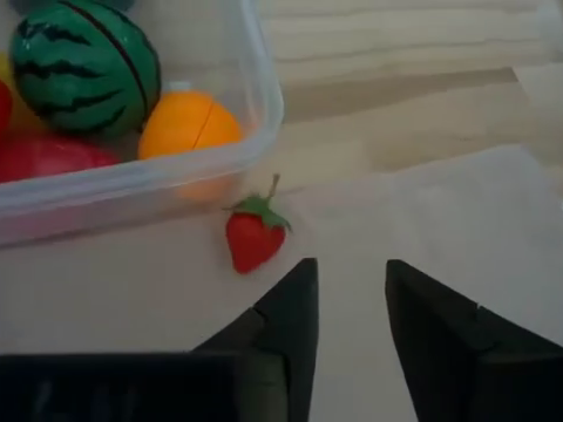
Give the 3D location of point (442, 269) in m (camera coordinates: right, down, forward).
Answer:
(0.104, 0.037, 0.235)

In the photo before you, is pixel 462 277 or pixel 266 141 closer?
pixel 266 141

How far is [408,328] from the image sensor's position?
8.3 centimetres

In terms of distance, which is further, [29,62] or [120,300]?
[120,300]

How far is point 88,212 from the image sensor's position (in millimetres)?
203

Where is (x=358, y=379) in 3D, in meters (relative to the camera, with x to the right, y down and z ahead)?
(0.043, 0.094, 0.207)

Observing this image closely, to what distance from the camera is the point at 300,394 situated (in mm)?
74

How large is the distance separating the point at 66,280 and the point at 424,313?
0.624 feet

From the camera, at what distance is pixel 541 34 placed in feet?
1.07

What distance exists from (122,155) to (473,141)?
23.6cm

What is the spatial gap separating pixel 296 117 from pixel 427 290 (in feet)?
0.64

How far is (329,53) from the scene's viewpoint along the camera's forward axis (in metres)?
0.28

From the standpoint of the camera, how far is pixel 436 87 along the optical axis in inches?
11.15

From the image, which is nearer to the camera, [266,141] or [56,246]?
[266,141]

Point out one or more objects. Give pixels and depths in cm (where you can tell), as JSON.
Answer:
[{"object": "clear rectangular tupperware", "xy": [257, 111]}, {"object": "striped green watermelon", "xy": [85, 68], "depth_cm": 16.2}, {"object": "small red strawberry", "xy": [253, 235], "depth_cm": 20.6}, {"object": "orange fruit", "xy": [190, 123], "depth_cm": 18.6}]

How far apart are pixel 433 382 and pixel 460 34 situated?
1.056 feet

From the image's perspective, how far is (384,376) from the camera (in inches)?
8.23

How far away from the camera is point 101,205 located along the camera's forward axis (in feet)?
0.66
